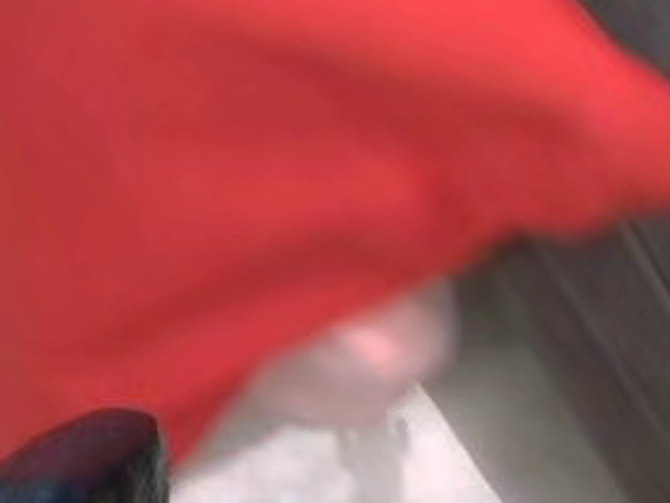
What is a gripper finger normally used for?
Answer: It is used for grasping and holding things.
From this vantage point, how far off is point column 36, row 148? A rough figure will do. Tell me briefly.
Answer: Point column 36, row 148 is at a depth of 10 in.
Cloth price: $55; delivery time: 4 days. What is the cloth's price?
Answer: The cloth's price is $55.
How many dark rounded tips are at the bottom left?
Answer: Just one
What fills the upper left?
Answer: It is a smooth, blurry sheet of material that looks like red fabric.
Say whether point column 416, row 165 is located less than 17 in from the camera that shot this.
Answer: Yep.
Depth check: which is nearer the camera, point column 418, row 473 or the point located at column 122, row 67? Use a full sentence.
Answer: Out of point column 418, row 473 and the point located at column 122, row 67, closest to the camera is the point located at column 122, row 67.
